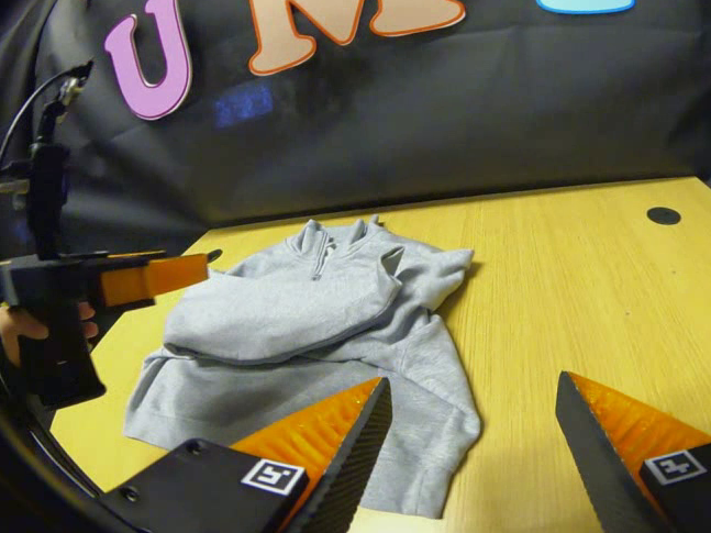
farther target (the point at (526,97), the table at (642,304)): the point at (526,97)
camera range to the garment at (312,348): 39 cm
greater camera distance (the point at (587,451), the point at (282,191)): the point at (282,191)
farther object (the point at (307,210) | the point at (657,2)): the point at (307,210)
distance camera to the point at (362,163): 64 cm
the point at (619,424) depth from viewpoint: 8 cm
